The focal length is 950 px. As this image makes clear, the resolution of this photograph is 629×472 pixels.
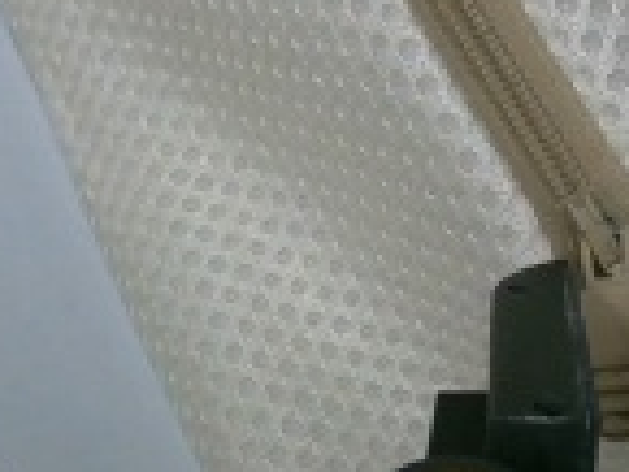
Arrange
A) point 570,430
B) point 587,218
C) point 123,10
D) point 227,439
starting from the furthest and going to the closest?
point 123,10 → point 227,439 → point 587,218 → point 570,430

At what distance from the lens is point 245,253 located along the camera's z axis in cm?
12.2

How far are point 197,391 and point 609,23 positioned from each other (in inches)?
2.63

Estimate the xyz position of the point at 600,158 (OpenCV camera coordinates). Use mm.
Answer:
(32, -9, 101)

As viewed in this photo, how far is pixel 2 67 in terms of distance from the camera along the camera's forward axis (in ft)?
0.573

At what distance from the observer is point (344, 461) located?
110 mm

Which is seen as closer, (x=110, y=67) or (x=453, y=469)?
(x=453, y=469)

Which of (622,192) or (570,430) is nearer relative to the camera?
(570,430)

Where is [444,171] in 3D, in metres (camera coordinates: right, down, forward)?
(0.015, -0.007, 0.108)

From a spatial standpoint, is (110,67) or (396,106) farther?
(110,67)

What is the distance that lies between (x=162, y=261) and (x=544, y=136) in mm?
53

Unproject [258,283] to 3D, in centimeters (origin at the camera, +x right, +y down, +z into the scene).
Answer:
(-0.6, 0.6, 11.9)

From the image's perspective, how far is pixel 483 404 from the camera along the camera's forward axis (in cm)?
8.3

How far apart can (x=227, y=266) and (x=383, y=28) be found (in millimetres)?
35

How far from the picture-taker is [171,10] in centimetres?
13.4

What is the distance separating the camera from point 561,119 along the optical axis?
103 millimetres

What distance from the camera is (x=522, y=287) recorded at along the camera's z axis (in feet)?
0.296

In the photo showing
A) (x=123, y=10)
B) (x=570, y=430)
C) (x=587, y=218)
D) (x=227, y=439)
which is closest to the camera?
(x=570, y=430)

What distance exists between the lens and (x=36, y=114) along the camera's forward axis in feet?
0.557

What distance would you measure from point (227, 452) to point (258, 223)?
0.093 ft

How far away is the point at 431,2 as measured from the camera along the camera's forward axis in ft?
0.362

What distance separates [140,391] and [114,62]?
1.90 inches
